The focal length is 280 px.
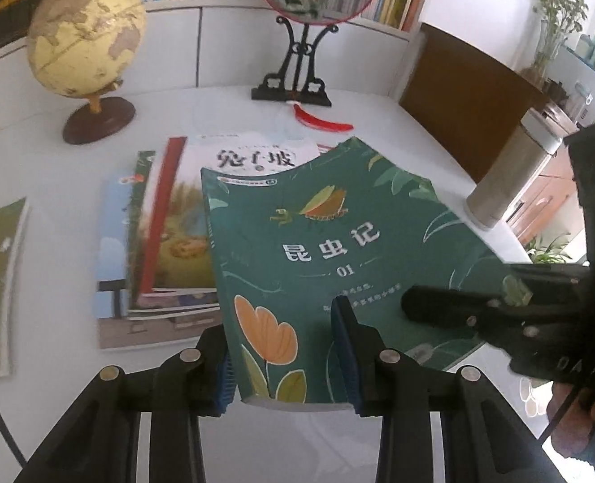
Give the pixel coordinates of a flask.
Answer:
[511,170]

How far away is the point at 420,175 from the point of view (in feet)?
1.35

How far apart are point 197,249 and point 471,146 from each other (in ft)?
1.78

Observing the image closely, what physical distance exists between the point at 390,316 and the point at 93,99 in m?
0.49

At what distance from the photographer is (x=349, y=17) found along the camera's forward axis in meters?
0.35

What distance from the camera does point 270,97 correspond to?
0.46 meters

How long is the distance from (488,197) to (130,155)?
0.52 metres

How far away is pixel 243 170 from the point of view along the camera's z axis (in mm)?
276

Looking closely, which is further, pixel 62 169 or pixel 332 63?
pixel 332 63

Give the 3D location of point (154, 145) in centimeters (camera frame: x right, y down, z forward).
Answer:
(-19.8, -13.1, 32.8)

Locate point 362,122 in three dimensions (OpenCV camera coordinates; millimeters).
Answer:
(124, -224, 479)

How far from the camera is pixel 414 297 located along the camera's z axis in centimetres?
12.9

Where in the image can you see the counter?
(45, 167)

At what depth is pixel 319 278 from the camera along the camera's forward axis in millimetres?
147

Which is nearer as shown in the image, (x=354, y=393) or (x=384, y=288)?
(x=354, y=393)

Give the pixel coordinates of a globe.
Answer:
(85,45)

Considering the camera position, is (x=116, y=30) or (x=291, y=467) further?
(x=116, y=30)

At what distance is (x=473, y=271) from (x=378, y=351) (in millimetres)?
92

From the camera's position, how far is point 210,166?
0.27 meters

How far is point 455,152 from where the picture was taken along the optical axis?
503 millimetres
